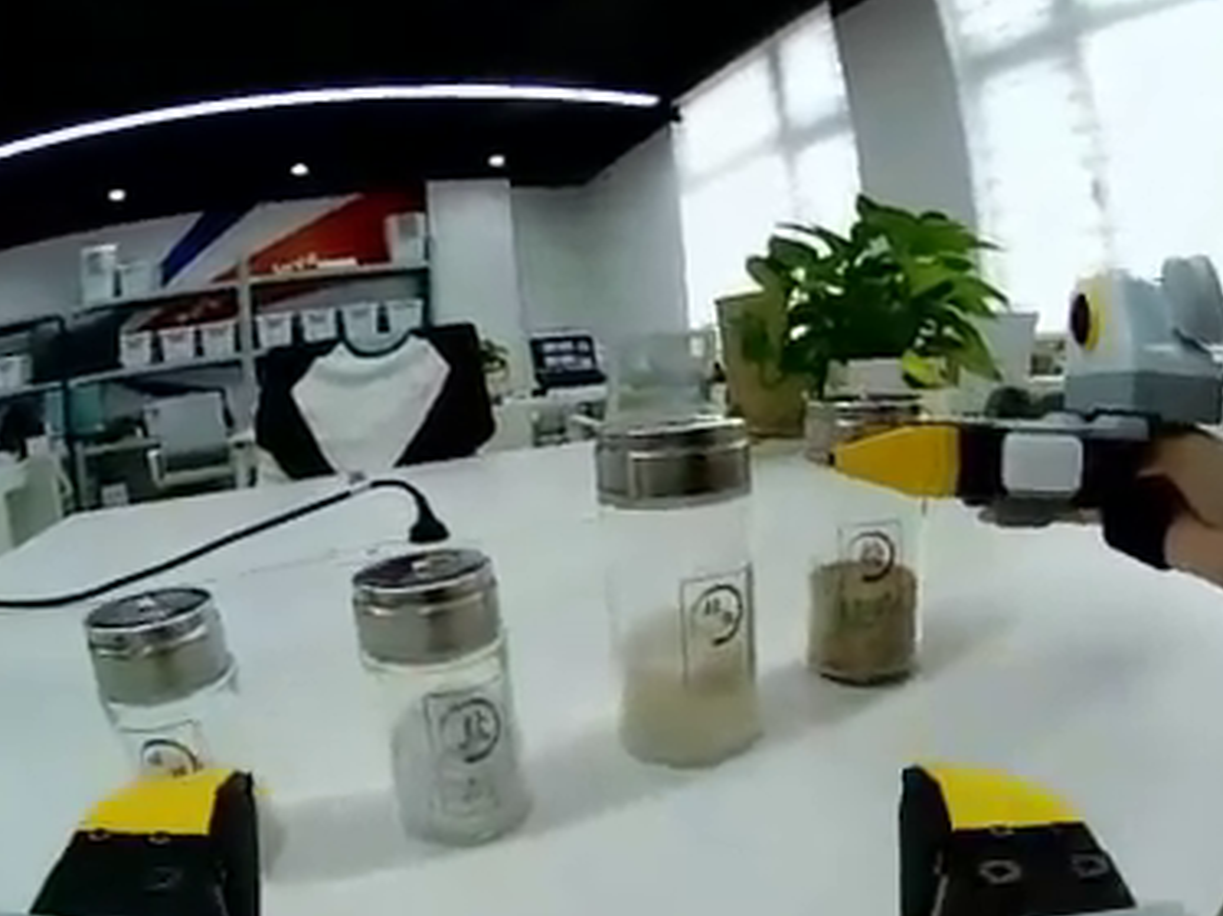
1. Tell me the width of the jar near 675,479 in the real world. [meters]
0.05 m, roughly.
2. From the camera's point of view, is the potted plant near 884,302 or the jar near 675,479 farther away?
The potted plant sits farther back.
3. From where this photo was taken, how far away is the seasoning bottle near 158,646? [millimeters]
Roughly 164 mm from the viewpoint.
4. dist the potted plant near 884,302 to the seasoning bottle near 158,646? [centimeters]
Close to 90 cm.
